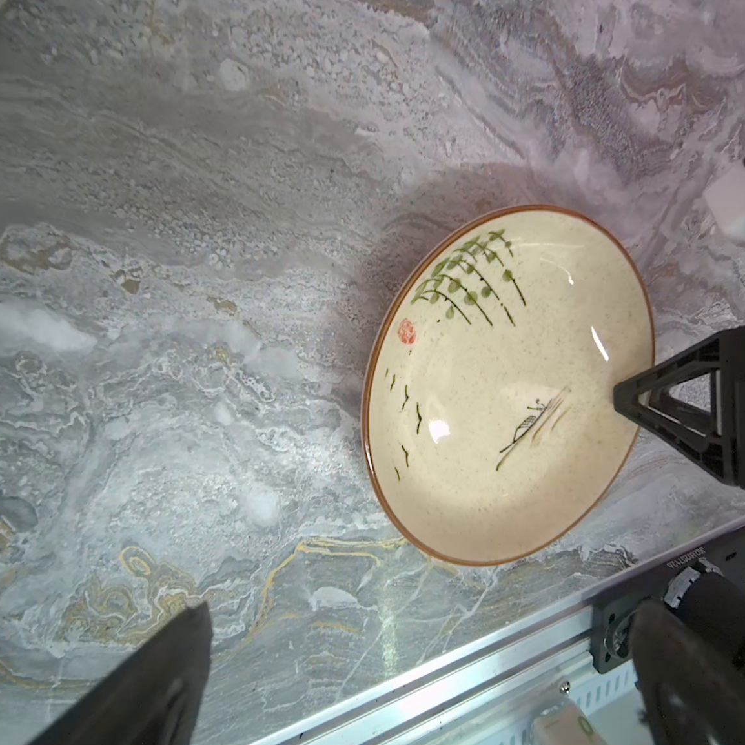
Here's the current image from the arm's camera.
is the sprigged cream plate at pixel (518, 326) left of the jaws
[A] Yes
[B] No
B
